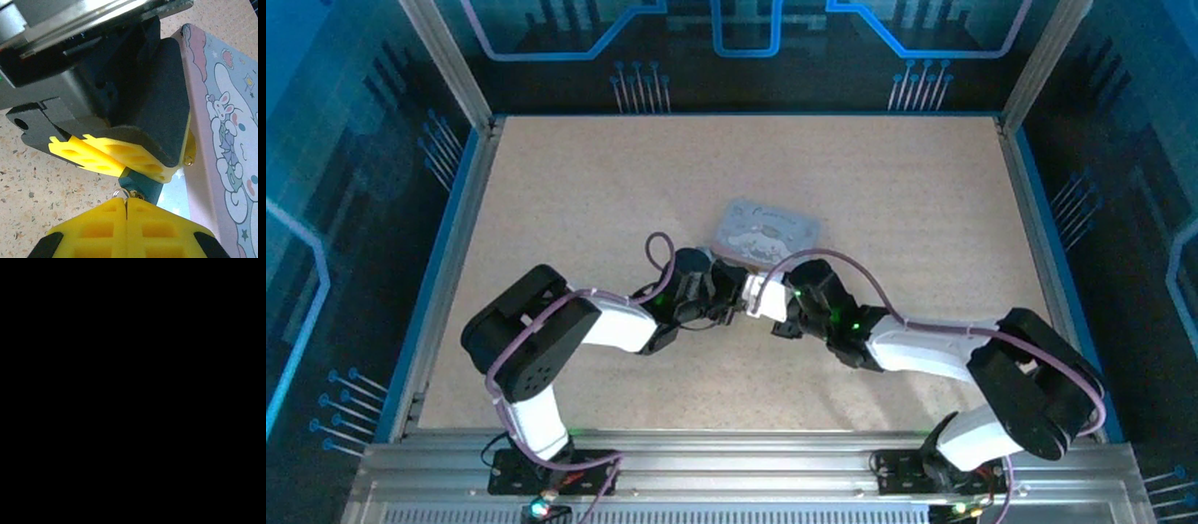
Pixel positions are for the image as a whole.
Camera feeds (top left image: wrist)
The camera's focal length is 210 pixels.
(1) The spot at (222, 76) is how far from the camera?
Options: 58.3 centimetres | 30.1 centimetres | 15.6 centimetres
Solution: 15.6 centimetres
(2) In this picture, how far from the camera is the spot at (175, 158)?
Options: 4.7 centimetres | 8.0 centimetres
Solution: 8.0 centimetres
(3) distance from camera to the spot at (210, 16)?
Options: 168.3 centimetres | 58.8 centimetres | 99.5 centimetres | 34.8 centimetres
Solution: 34.8 centimetres
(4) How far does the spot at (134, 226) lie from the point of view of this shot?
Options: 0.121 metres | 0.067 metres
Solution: 0.067 metres
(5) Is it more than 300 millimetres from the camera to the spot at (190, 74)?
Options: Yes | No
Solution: No
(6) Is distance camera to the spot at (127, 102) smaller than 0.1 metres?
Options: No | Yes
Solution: Yes
